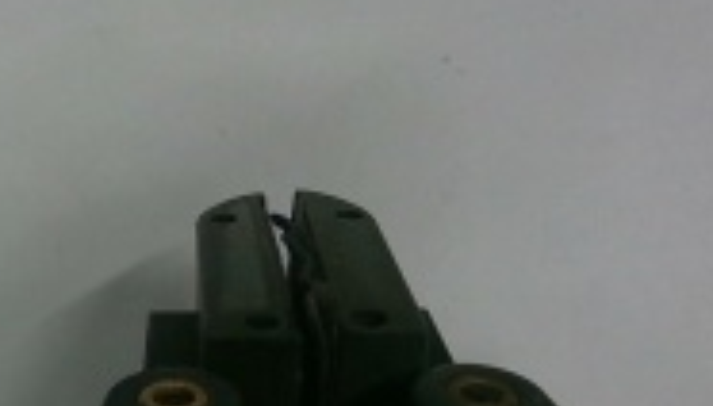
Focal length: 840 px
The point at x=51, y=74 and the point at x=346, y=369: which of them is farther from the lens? The more distant is the point at x=51, y=74.
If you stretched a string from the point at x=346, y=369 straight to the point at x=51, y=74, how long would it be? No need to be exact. approx 3 inches
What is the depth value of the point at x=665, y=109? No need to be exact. The depth is 6 inches.
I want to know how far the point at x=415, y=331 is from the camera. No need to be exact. The camera is 3 inches from the point at x=415, y=331.
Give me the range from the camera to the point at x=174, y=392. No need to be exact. The camera is 3 inches from the point at x=174, y=392.
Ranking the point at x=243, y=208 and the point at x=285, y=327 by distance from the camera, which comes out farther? The point at x=243, y=208 lies farther out.
